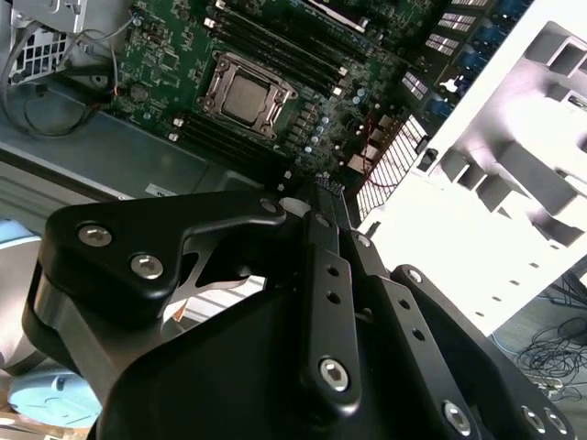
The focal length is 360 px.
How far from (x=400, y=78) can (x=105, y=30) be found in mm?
333

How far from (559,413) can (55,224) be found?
4.60 inches

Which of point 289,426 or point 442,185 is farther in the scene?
point 442,185

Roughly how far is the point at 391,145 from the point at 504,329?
1807 mm

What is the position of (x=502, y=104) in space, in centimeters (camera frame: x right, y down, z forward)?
(24.4, -13.3, 41.9)

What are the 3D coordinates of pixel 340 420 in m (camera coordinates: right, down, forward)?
(0.008, 0.034, 0.060)

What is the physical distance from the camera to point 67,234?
0.071 metres

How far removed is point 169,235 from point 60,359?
39mm

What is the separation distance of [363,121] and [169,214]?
0.366 meters

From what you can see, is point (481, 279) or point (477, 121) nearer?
point (477, 121)

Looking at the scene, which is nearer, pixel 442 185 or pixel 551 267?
pixel 442 185

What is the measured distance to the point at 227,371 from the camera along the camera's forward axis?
0.063 meters

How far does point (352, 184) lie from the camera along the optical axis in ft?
1.492

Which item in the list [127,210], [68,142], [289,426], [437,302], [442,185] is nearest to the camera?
[289,426]

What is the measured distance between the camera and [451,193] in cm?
48.7

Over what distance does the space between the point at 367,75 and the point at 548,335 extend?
1.995 m

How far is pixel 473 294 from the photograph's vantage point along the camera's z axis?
586 mm

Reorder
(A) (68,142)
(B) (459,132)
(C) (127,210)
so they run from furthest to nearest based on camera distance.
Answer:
(A) (68,142) > (B) (459,132) > (C) (127,210)

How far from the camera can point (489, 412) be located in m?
0.081

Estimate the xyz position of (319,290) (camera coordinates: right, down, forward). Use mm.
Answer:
(6, 17, 84)

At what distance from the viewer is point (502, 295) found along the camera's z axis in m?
0.584

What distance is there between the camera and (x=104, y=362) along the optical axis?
6.5 cm

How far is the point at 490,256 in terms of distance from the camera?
543 mm
